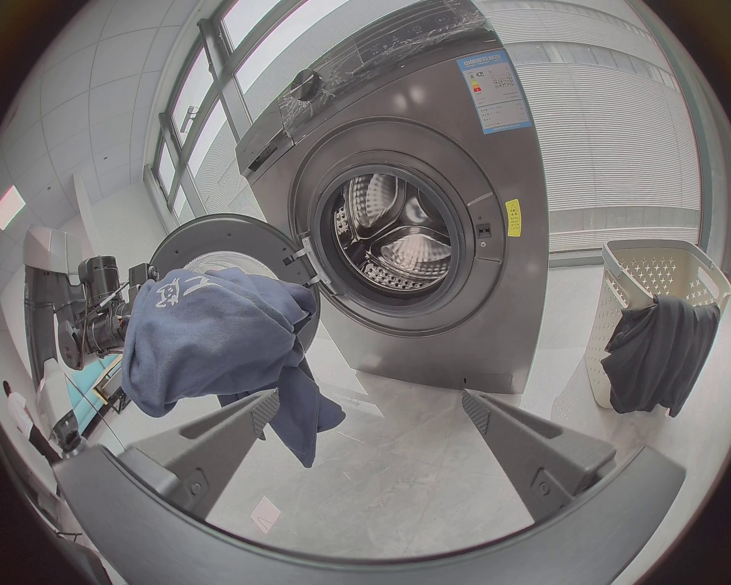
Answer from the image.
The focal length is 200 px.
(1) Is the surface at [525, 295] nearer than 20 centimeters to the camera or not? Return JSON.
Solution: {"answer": false}
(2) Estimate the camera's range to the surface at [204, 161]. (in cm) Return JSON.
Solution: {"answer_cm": 150.4}
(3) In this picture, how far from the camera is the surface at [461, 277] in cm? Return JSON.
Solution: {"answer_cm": 33.2}
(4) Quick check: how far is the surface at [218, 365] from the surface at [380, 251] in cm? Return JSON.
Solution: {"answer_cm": 66.3}
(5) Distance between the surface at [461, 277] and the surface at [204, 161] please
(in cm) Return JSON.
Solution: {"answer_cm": 264.3}
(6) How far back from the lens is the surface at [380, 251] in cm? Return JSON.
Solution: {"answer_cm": 72.5}
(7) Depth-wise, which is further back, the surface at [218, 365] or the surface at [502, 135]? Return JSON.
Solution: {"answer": "surface at [502, 135]"}
